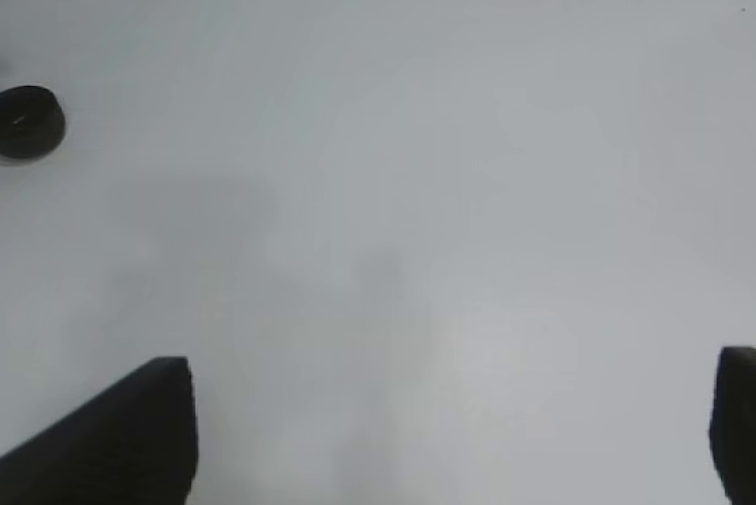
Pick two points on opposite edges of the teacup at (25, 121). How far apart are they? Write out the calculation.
Real size ≈ 5.8 cm
Edge pixels: (25, 86), (25, 161)
Apparent size = 161 − 86 = 75 px
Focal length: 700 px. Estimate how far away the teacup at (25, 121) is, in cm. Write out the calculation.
Distance = focal length × real size / apparent size = 700 × 5.8 / 75 = 54.1 cm
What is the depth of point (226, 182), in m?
0.502
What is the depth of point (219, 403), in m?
0.404
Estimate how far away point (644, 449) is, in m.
0.401
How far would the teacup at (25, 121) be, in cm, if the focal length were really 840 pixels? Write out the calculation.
Distance = focal length × real size / apparent size = 840 × 5.8 / 75 = 65.0 cm
